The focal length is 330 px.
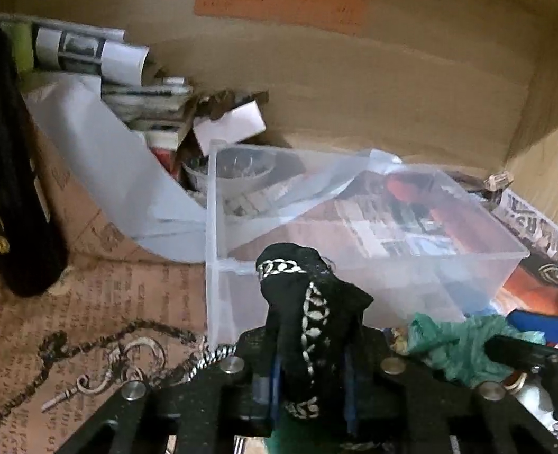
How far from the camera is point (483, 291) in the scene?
0.238 m

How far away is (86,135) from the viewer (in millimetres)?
233

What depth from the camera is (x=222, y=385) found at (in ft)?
0.238

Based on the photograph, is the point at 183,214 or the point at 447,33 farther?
the point at 447,33

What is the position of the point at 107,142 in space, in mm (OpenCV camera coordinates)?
(-149, -71, 246)

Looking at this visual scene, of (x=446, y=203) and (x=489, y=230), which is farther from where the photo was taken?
(x=446, y=203)

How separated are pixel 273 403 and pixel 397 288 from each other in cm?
15.4

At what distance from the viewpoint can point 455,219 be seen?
31.2 centimetres

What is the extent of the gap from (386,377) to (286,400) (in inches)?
1.15

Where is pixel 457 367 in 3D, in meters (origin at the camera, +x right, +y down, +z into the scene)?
(0.113, 0.093, 0.174)

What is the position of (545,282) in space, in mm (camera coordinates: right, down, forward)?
(320, 70, 293)

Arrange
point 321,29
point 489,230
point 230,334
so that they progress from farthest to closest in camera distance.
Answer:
point 321,29 → point 489,230 → point 230,334

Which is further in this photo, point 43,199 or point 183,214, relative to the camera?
point 183,214

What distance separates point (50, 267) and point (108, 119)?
135mm

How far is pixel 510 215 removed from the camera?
0.433m

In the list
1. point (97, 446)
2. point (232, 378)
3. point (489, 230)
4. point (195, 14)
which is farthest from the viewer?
point (195, 14)

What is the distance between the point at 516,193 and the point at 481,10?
31.1cm

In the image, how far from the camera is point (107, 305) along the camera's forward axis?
21.9cm

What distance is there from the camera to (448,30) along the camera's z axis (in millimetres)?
341

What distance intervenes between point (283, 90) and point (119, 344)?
1.094 ft

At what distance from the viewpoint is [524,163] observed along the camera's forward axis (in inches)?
16.60

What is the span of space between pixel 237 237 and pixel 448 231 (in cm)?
22.8

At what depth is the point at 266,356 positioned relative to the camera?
0.275ft
